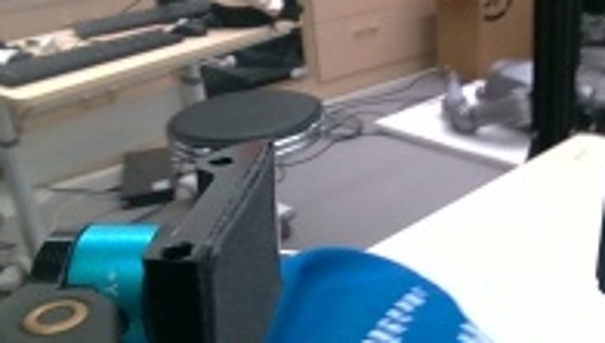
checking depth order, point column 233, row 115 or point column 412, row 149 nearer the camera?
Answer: Point column 233, row 115
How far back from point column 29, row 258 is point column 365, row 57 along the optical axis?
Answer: Approximately 1.44 metres
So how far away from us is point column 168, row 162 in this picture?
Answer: Approximately 2.69 metres
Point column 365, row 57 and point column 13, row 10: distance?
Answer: Approximately 1.66 metres
